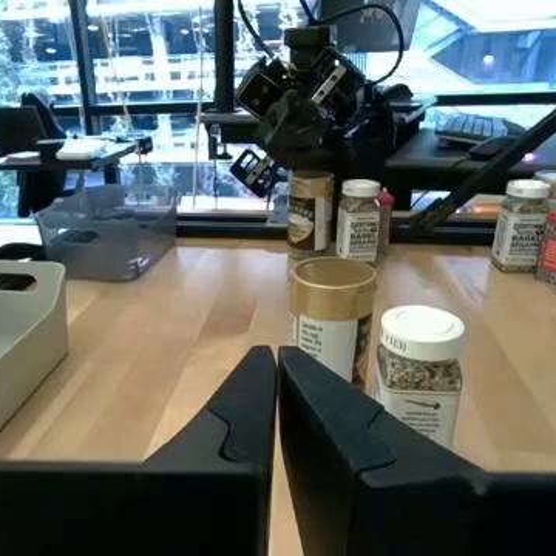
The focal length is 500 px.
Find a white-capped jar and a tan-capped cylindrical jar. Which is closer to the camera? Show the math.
White-capped jar: pixel (422, 332), depth ≈ 26.8 cm
Tan-capped cylindrical jar: pixel (332, 283), depth ≈ 35.6 cm
Compare the depths: 26.8 < 35.6
Answer: white-capped jar
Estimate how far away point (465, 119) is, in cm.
117.4
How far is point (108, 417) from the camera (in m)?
0.38
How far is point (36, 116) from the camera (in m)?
2.38
